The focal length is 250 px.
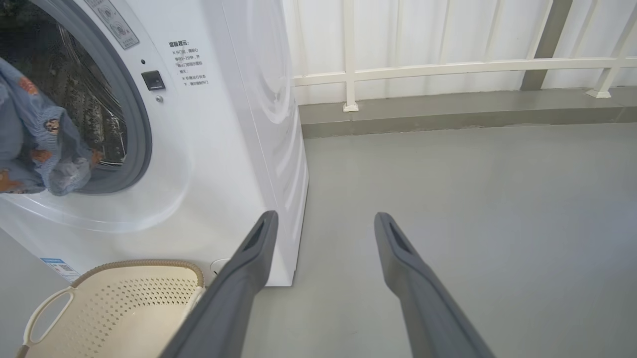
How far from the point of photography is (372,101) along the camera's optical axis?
3.740 ft

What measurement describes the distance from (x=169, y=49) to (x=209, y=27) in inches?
1.94

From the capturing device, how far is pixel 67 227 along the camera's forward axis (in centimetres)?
42.6

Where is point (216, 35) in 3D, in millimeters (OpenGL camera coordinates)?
(-107, 147, -245)

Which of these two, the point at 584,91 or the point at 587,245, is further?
the point at 584,91

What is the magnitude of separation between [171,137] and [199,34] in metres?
0.150

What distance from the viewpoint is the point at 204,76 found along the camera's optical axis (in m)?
0.258

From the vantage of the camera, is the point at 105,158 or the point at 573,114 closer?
the point at 105,158

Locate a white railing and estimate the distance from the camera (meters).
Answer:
[422, 66], 0.967 meters

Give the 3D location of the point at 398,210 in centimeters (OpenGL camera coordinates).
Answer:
(21.2, -8.8, -66.2)

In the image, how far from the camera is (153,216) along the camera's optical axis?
0.412 meters

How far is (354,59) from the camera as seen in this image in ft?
3.106

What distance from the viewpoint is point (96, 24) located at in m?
0.245

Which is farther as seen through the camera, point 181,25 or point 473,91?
point 473,91

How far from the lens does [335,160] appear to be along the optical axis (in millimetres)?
909

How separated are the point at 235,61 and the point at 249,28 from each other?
0.222 feet

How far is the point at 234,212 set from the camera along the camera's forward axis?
37.9cm

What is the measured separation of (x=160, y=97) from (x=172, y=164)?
0.102 meters
